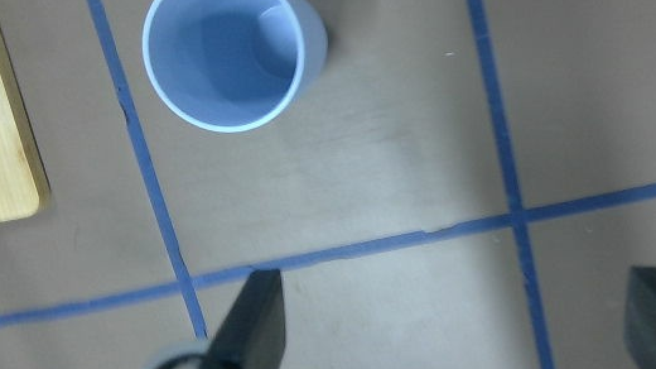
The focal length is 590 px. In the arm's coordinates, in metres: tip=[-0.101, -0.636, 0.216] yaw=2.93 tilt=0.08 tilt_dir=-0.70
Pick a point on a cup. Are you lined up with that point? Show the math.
Cup: at (234, 44)
Where the gripper would land: (461, 136)
Offset right in the image ≈ -0.140 m
Offset up in the image ≈ 0.062 m
Image right, in the arm's axes = (cos(yaw), sin(yaw)) = (cos(2.93), sin(2.93)) = (-0.978, 0.210)
Image up, in the arm's axes = (-sin(yaw), cos(yaw)) = (-0.210, -0.978)
Move = offset right · image right + offset up · image up = -0.140 · (-0.978, 0.210) + 0.062 · (-0.210, -0.978) = (0.124, -0.090) m
New position = tip + move = (-0.101, -0.636) + (0.124, -0.090) = (0.023, -0.726) m
Distance to move = √(0.124² + (-0.090)²) = 0.153 m
Lined up (within 0.02 m)? 0.153 ≥ 0.02, so no
